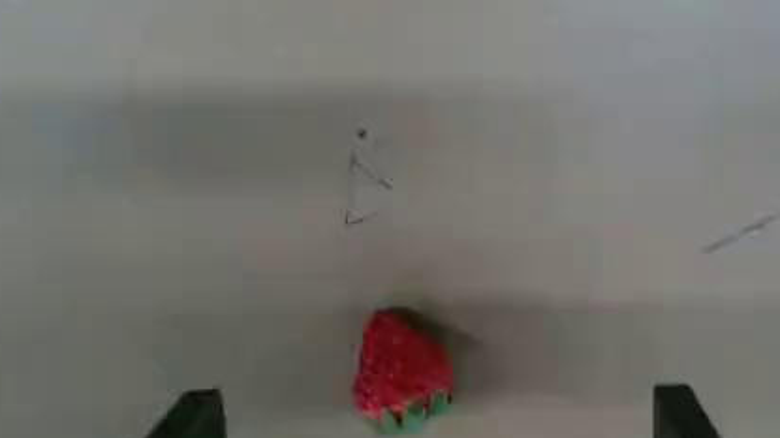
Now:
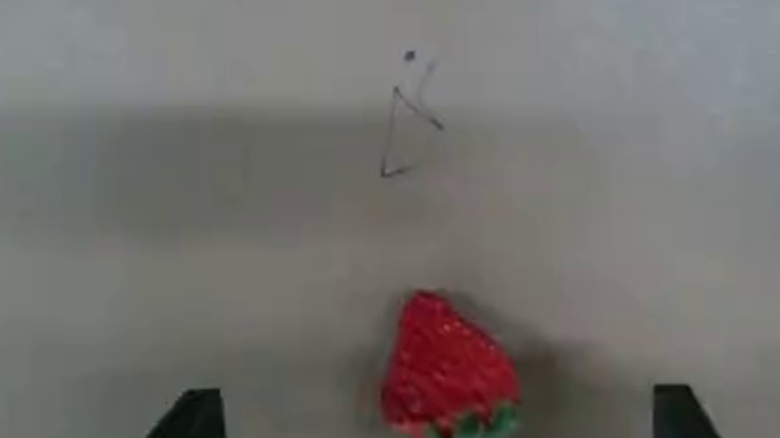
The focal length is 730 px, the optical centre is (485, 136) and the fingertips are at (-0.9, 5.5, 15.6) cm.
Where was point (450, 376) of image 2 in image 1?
[401, 375]
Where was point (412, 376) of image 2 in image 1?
[373, 375]
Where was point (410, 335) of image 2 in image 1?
[371, 345]
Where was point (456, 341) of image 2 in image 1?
[406, 348]
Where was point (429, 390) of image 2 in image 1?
[385, 385]
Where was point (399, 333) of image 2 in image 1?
[363, 343]
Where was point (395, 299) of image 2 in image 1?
[361, 316]
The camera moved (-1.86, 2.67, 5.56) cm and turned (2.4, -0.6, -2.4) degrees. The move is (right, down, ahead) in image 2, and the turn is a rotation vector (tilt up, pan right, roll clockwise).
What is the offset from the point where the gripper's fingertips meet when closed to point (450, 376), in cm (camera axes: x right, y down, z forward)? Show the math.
Same point in image 1: (401, 375)
Lens distortion: small
Corrected for the turn = (401, 375) rotated by (-2.4, 0.6, 2.4) degrees = (397, 405)
Parallax in x = 397 - 450 = -53 px
Pixels from centre = 397 - 485 = -88 px
Depth = (focal length * move right - pixels from centre * move ahead) / parallax = (730 * (-1.86) - (-88) * 5.56) / (-53) = (-1357.8 - (-489.28)) / (-53) = -868.52 / (-53) = 16.4 cm
Right of the camera = (x - centre x) * depth / focal length = (450 - 485) * 16.4 / 730 = -0.8 cm
Down from the camera = (y - centre y) * depth / focal length = (376 - 136) * 16.4 / 730 = 5.4 cm
From the fingertips = (right, down, depth) - fingertips = (-0.8, 5.4, 16.4) - (-0.9, 5.5, 15.6) = (0.1, -0.1, 0.8) cm
Between the fingers? maybe
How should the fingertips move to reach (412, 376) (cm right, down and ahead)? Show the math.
Same point in image 1: (373, 375)
Lens distortion: small
Corrected for the turn = (373, 375) rotated by (-2.4, 0.6, 2.4) degrees = (369, 404)
Parallax in x = 369 - 412 = -43 px
Pixels from centre = 369 - 485 = -116 px
Depth = (focal length * move right - pixels from centre * move ahead) / parallax = (730 * (-1.86) - (-116) * 5.56) / (-43) = (-1357.8 - (-644.96)) / (-43) = -712.84 / (-43) = 16.6 cm
Right of the camera = (x - centre x) * depth / focal length = (412 - 485) * 16.6 / 730 = -1.7 cm
Down from the camera = (y - centre y) * depth / focal length = (376 - 136) * 16.6 / 730 = 5.5 cm
From the fingertips = (right, down, depth) - fingertips = (-1.7, 5.5, 16.6) - (-0.9, 5.5, 15.6) = (-0.8, 0.0, 1.0) cm
Between the fingers? maybe
